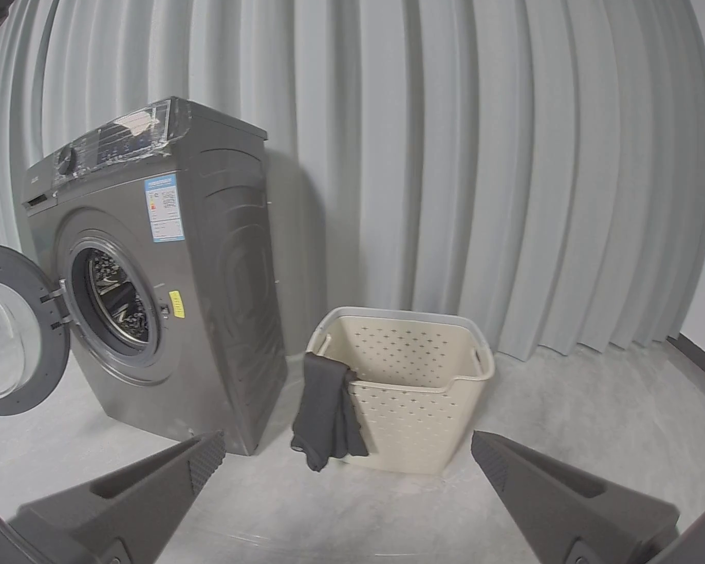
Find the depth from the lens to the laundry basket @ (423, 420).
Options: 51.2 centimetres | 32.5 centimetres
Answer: 51.2 centimetres
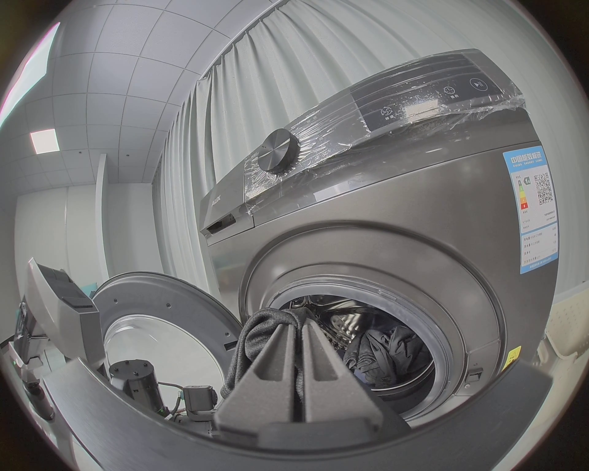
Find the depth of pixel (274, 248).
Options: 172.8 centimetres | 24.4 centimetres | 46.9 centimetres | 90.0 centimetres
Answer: 24.4 centimetres
